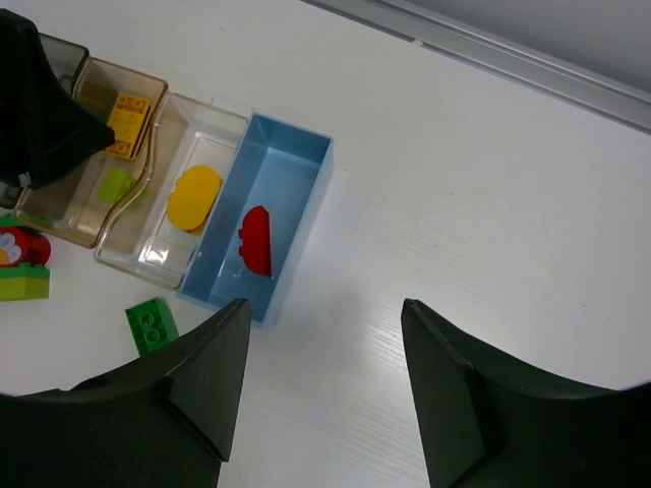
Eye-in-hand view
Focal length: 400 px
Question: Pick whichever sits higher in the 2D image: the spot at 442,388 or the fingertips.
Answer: the fingertips

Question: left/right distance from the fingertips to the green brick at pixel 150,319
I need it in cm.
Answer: 16.6 centimeters left

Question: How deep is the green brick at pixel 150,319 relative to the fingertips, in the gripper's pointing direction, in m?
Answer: 0.113 meters

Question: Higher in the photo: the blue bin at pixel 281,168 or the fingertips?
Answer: the blue bin at pixel 281,168

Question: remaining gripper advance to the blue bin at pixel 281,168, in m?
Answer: 0.244 meters

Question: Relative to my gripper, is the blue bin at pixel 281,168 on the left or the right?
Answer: left

